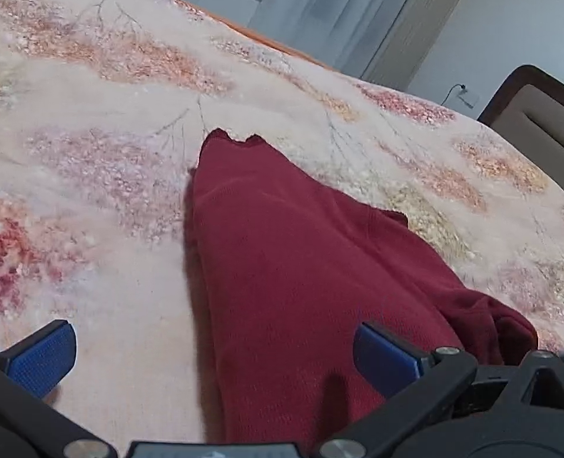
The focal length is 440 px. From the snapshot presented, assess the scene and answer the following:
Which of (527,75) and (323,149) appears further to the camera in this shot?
(527,75)

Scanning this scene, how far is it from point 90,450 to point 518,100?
2.29 metres

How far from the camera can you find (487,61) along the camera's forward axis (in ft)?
7.54

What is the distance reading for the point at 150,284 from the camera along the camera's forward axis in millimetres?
231

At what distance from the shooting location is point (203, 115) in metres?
0.43

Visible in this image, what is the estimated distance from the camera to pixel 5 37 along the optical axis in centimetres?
33.9

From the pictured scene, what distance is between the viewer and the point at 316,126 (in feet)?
1.86

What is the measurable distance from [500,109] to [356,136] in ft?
5.70

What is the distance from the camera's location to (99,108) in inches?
13.22

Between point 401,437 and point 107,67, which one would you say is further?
point 107,67

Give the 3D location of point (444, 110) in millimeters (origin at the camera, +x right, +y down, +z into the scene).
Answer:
(398, -276, 971)

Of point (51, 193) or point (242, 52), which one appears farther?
point (242, 52)

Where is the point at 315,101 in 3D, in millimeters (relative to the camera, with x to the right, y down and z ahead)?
(52, -186, 622)

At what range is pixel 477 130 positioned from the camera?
3.129ft

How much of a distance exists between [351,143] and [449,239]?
18.5 cm

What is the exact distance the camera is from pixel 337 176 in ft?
1.58

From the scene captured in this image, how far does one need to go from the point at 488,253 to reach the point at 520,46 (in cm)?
214.2
